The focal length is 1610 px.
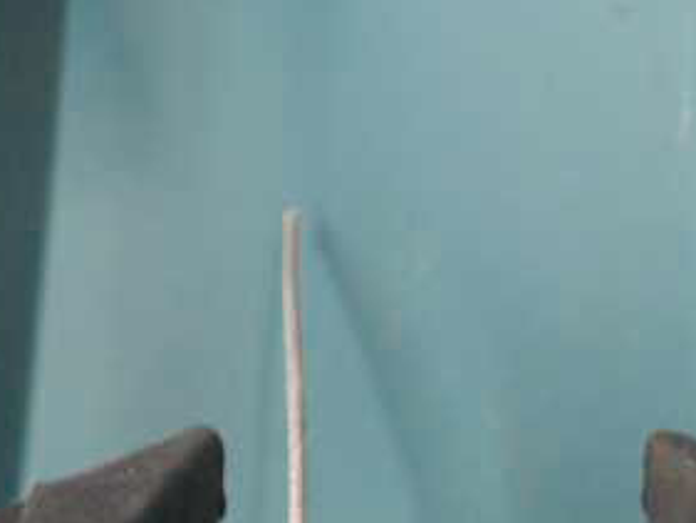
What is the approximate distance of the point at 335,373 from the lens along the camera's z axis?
0.228 metres

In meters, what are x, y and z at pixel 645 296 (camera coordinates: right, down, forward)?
(0.043, 0.005, 0.231)

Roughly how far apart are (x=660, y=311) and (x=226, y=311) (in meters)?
0.062

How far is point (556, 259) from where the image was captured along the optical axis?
234mm

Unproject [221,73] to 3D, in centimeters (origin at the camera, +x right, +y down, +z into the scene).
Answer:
(-1.9, -2.9, 25.1)

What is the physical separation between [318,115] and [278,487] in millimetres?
59

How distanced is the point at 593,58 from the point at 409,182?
3.5 centimetres

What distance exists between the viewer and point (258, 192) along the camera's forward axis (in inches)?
9.51

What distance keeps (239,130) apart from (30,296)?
0.132ft

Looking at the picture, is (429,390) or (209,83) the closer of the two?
(429,390)

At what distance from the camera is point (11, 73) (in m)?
0.252

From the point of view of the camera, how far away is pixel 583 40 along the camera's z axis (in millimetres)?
250

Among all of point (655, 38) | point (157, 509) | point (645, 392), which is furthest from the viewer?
point (655, 38)

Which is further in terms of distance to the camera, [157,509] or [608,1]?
[608,1]

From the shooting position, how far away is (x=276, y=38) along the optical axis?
253 mm

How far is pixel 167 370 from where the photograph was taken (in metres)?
0.229

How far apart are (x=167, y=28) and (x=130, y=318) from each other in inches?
1.94

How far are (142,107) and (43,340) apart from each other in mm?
40

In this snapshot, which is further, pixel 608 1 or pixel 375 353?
pixel 608 1

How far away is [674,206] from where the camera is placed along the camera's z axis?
0.237 meters

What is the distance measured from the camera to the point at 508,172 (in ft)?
0.791

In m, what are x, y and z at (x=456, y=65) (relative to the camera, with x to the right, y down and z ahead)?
(0.017, -0.030, 0.250)

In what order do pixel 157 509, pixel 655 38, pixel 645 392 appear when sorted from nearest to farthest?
pixel 157 509, pixel 645 392, pixel 655 38
